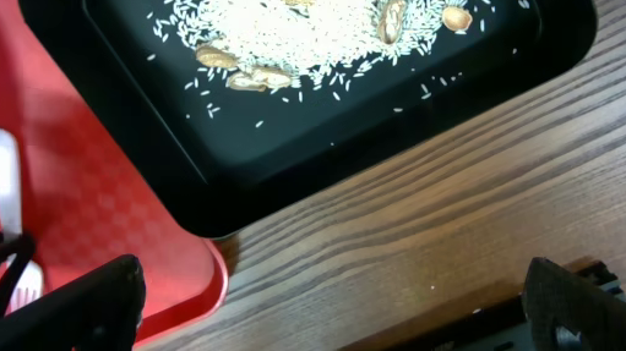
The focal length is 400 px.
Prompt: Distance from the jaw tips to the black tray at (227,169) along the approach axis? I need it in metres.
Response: 0.171 m

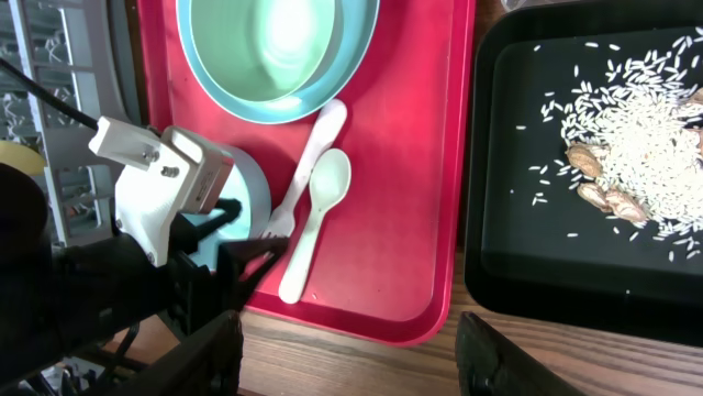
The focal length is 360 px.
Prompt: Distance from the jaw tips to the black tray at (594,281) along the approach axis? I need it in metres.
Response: 0.127 m

